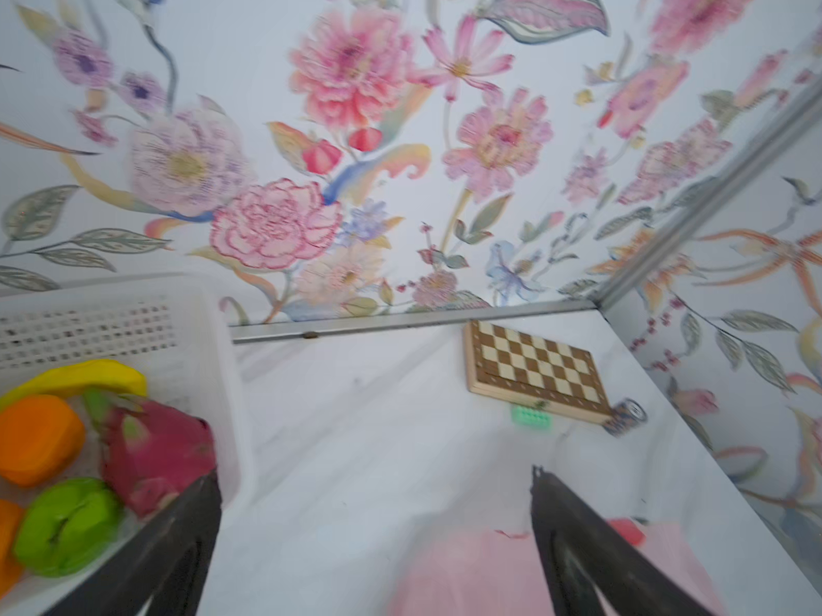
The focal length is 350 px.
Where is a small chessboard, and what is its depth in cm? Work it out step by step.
Location: (524, 369)
Edge pixels: (466, 353), (604, 391)
Size in the image = sqrt((604 - 466)^2 + (391 - 353)^2) = 143 px
True size ≈ 24.7 cm
Distance = focal length * true size / size in the image = 350 * 24.7 / 143 = 60.5 cm
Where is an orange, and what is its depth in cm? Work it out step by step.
Location: (32, 440)
Edge pixels: (4, 409), (58, 472)
Size in the image = sqrt((58 - 4)^2 + (472 - 409)^2) = 83 px
True size ≈ 7.2 cm
Distance = focal length * true size / size in the image = 350 * 7.2 / 83 = 30.4 cm
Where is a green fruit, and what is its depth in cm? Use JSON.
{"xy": [70, 524], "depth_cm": 27.6}
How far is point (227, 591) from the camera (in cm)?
33.0
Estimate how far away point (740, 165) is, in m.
0.592
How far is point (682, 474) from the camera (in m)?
0.561
